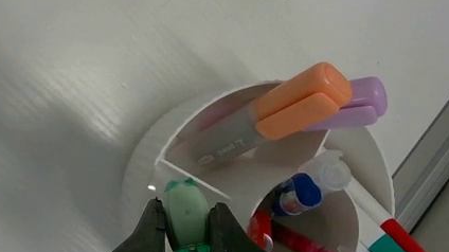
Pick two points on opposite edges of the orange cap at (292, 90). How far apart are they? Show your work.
Real size ~ 3.9 cm
Edge pixels: (262, 95), (348, 82)
Apparent size = sqrt((348 - 262)**2 + (95 - 82)**2) = 87 px
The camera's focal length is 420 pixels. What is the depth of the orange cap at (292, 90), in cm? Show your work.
Distance from the camera = focal length * real size / apparent size = 420 * 3.9 / 87 = 18.8 cm
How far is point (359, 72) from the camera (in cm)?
33.4
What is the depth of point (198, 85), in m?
0.294
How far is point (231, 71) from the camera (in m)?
0.300
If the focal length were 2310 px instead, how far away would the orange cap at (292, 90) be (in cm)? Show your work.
Distance from the camera = focal length * real size / apparent size = 2310 * 3.9 / 87 = 103.6 cm
